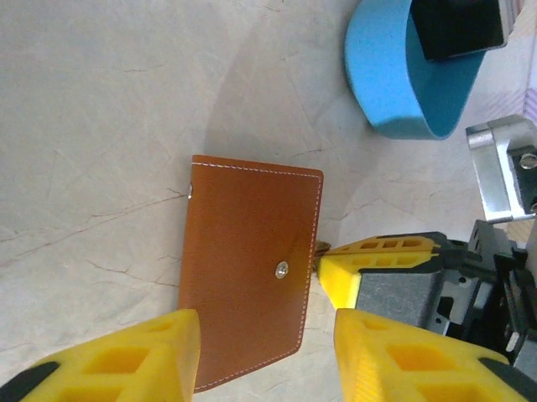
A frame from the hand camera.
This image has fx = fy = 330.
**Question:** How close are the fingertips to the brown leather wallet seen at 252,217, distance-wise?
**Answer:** 66mm

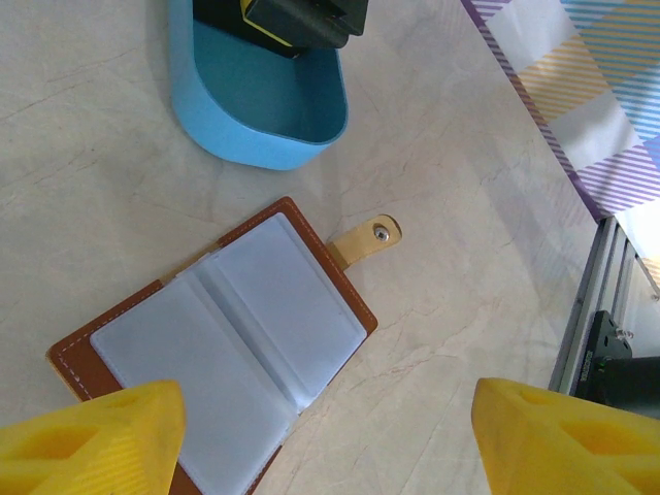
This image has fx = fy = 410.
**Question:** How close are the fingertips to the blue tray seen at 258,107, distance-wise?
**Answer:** 224mm

